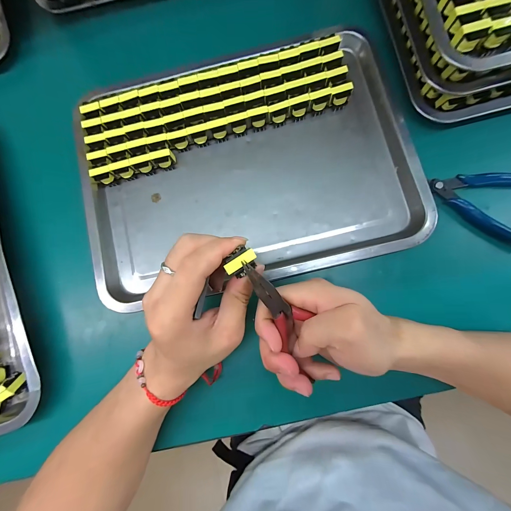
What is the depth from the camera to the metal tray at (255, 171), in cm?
28.2
